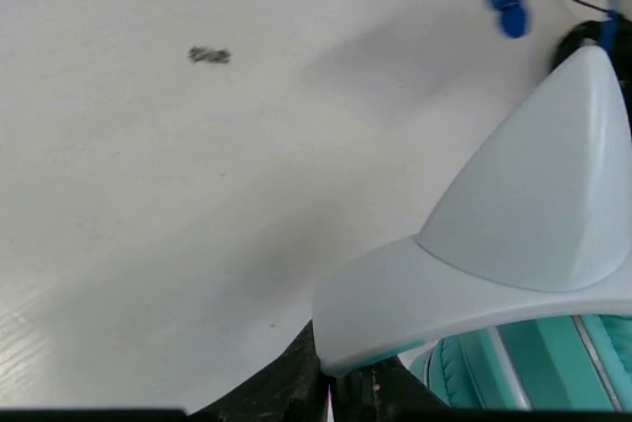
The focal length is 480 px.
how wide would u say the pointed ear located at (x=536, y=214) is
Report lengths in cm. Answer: 4.2 centimeters
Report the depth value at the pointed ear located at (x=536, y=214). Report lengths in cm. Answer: 9.9 centimeters
